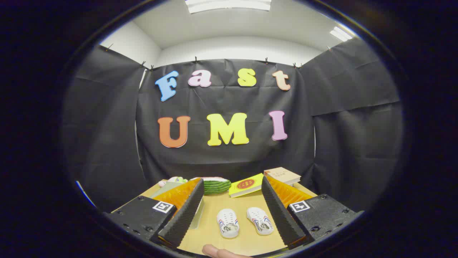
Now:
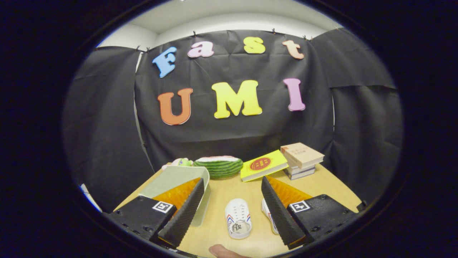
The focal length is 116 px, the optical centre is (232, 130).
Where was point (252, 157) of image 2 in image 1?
[239, 179]
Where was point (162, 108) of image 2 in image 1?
[161, 131]
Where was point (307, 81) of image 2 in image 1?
[290, 112]
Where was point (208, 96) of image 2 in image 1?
[203, 125]
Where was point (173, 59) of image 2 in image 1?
[174, 84]
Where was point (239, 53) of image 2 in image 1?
[232, 86]
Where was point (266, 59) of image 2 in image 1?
[256, 92]
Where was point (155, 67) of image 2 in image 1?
[157, 89]
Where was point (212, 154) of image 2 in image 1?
[205, 176]
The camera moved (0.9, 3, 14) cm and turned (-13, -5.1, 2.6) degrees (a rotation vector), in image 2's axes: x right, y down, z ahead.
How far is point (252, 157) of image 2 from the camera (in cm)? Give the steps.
Same point in image 1: (239, 179)
Lens distortion: too large to triangulate
Depth by eye ≈ 86.9 cm
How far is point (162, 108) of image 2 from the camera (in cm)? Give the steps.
Same point in image 1: (161, 131)
Lens distortion: too large to triangulate
Depth by eye ≈ 85.4 cm
